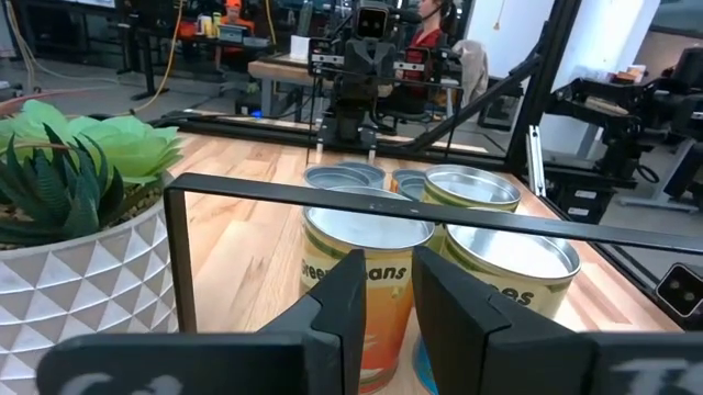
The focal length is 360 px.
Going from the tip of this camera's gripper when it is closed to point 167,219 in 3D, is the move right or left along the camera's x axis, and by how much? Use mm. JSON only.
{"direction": "left", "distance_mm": 75}

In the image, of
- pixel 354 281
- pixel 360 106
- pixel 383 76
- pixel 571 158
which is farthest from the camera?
pixel 571 158

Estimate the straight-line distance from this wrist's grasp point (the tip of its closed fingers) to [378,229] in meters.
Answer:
0.067

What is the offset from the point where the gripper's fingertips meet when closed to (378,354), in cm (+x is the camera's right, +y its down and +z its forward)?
(0.3, 6.5, 8.5)

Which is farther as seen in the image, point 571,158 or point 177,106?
point 177,106

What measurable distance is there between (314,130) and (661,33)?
4888 millimetres

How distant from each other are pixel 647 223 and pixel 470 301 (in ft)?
11.663

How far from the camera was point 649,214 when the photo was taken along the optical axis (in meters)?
2.956

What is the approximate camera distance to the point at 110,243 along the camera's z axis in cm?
17.7

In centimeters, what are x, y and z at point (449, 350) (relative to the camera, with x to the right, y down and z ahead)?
(2.0, 3.2, 7.5)

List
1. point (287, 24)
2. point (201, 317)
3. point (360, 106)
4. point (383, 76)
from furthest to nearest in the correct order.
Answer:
point (287, 24) > point (360, 106) > point (383, 76) > point (201, 317)

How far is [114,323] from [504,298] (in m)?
0.208

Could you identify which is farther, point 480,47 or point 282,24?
point 282,24

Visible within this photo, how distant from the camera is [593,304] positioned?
1.235 feet

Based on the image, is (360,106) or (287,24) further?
(287,24)

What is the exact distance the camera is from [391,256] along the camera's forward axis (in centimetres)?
16.3

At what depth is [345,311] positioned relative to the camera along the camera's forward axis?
66 millimetres

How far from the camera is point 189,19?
3.523 m

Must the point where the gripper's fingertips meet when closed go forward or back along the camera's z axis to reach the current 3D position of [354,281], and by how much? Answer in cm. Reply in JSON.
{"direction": "back", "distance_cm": 2.9}

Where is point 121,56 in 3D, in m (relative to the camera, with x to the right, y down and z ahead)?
(-2.723, -1.686, 4.104)

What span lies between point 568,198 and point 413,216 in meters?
0.835

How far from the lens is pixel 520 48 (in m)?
4.037

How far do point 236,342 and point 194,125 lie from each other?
80.0 centimetres

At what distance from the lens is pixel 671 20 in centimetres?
381.3

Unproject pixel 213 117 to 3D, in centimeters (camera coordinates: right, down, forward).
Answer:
(-32.1, -18.9, 80.6)

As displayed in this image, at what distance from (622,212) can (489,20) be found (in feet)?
8.292

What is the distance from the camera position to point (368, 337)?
0.184 metres
